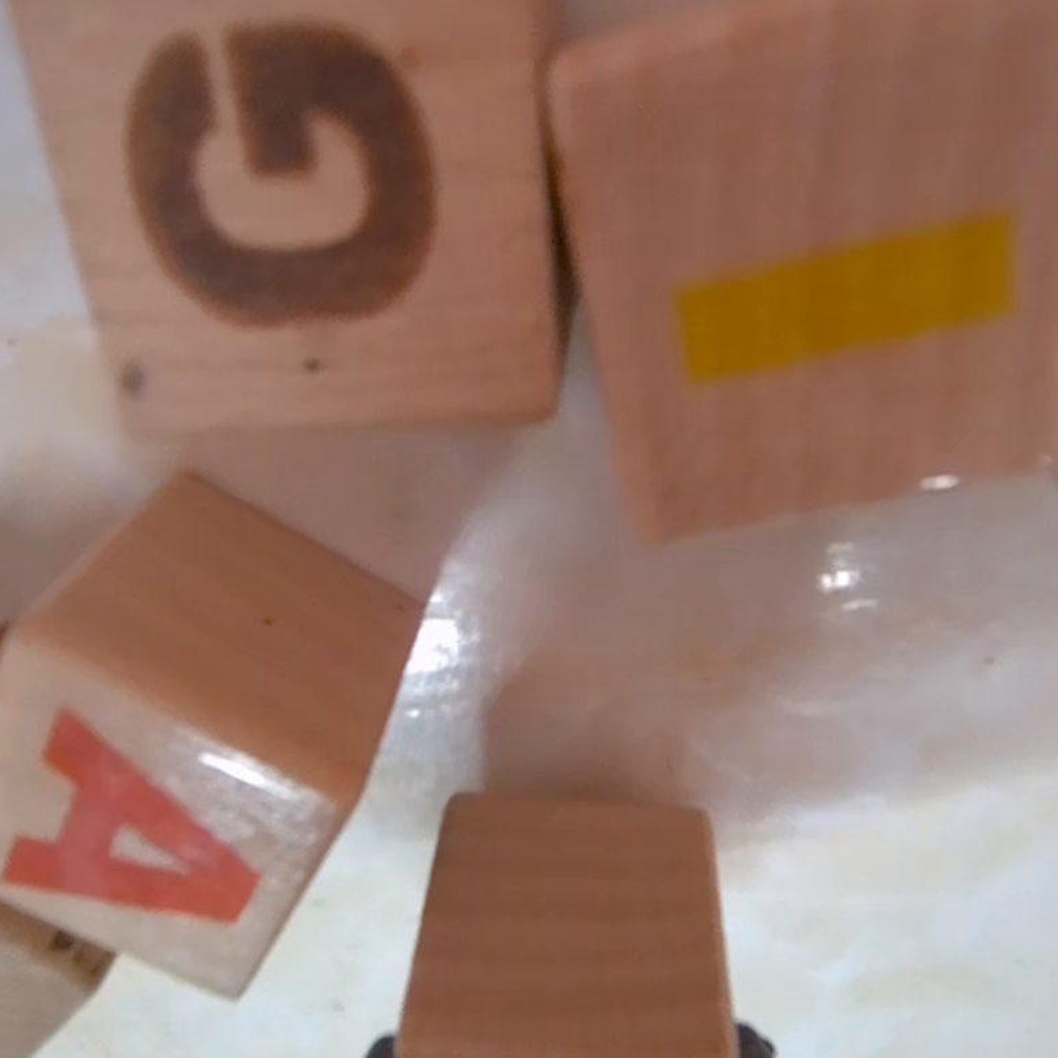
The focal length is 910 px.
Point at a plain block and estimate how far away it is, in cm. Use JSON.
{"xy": [567, 1015], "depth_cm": 8.0}
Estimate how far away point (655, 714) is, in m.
0.104
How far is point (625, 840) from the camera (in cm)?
9.7
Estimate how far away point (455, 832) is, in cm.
9.7
